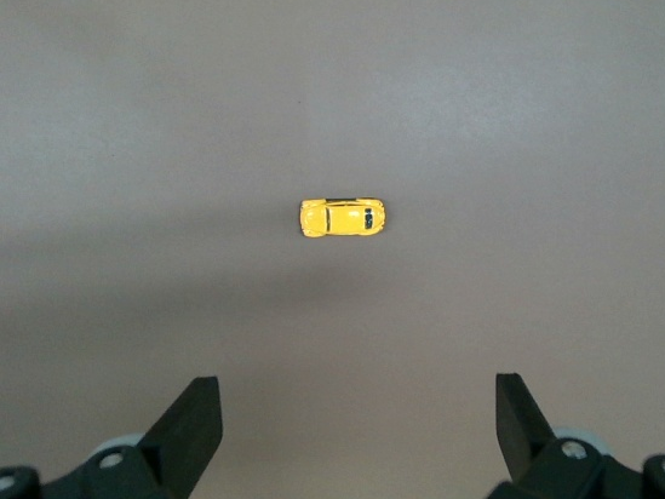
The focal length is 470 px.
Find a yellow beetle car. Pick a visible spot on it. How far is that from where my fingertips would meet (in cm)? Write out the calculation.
Where the fingertips would meet: at (359, 382), depth: about 16.4 cm
Yellow beetle car: at (359, 216), depth: about 56.1 cm
Ahead = object depth - fingertip depth = 56.1 - 16.4 = 39.7 cm
Right of the fingertips: about -2.7 cm
Down from the fingertips: about -5.4 cm
Straight-line distance = sqrt(ahead^2 + right^2 + down^2) = sqrt(39.7^2 + (-2.7)^2 + (-5.4)^2) = 40.2 cm
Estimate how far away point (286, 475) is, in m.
0.643
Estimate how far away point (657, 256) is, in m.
0.611
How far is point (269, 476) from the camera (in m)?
0.643
